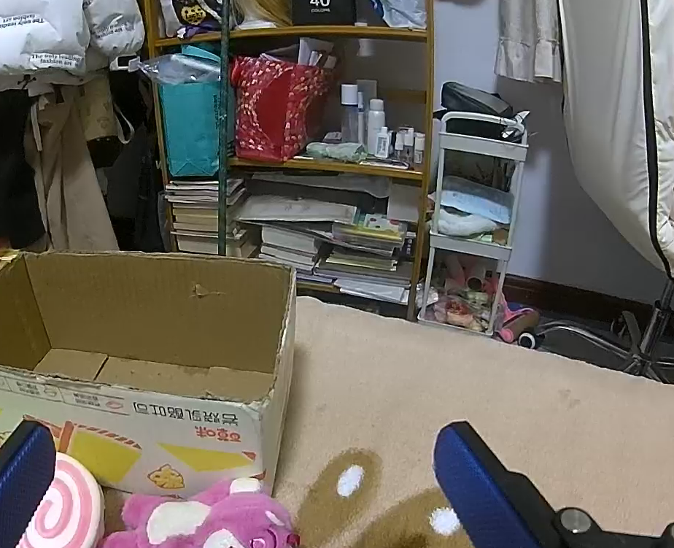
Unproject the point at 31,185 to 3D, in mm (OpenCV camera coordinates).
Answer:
(-798, -250, 982)

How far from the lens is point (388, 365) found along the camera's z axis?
1.366ft

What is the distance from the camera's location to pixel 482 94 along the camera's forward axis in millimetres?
992

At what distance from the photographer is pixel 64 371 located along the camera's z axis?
0.349m

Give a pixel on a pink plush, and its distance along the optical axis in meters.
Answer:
[208,530], 0.197 meters

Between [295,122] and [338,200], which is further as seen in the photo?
[338,200]

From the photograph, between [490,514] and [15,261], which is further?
[15,261]

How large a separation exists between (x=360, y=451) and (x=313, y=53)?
2.948 ft

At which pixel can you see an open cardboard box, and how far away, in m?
(131, 417), 0.215 m

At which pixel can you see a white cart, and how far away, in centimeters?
[474, 220], 98.5 centimeters

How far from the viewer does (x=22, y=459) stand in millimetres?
72

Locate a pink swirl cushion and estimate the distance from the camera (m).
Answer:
(62,523), 0.186 m

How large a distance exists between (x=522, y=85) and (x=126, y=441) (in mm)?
1227

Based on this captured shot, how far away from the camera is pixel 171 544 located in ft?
0.640

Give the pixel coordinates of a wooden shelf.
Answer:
(329, 166)

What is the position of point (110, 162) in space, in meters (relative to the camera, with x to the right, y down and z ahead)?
(-0.638, -0.332, 1.150)

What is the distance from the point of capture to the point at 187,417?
0.213 meters

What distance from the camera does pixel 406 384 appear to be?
393 millimetres

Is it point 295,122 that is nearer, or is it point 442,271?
point 295,122

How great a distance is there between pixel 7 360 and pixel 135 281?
0.138 meters

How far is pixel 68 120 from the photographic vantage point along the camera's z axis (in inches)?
38.77

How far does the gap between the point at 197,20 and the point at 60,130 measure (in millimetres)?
459
